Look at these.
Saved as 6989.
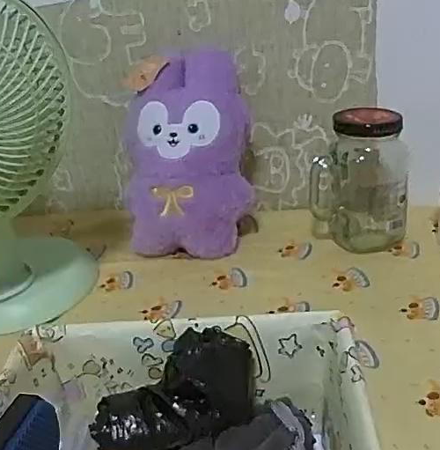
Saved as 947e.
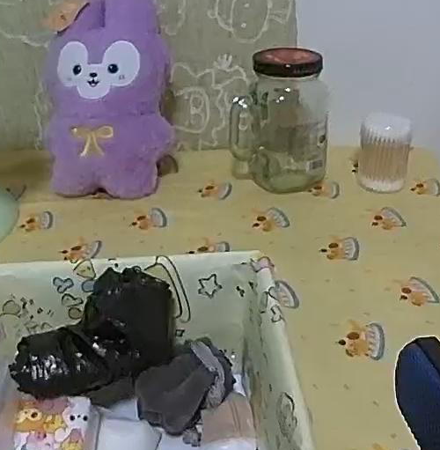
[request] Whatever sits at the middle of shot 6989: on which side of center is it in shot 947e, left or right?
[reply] left
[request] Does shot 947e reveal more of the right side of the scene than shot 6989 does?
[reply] yes
